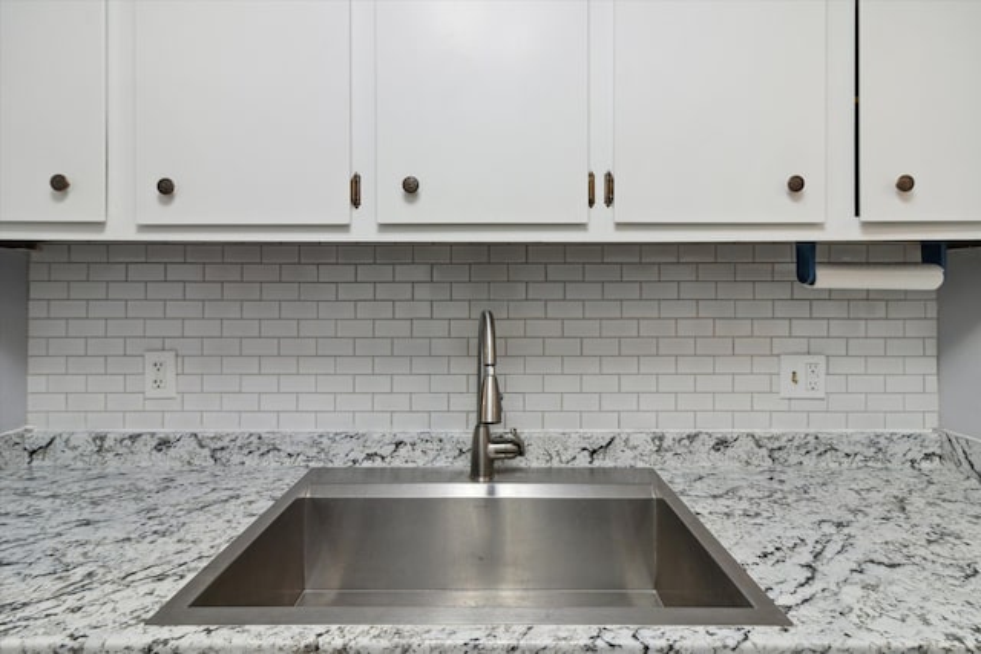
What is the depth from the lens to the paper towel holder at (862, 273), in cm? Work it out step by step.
Edges: (795, 266), (945, 266)
Real size across the line of sight ≈ 33.0 cm
Size in the image = 945 - 795 = 150 px
Focal length ≈ 630 px
Depth = focal length × real size / size in the image = 630 × 33.0 / 150 = 138.6 cm
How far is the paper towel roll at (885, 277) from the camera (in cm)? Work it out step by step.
Edges: (816, 277), (944, 277)
Real size across the line of sight ≈ 27.5 cm
Size in the image = 944 - 816 = 128 px
Depth = focal length × real size / size in the image = 630 × 27.5 / 128 = 135.4 cm
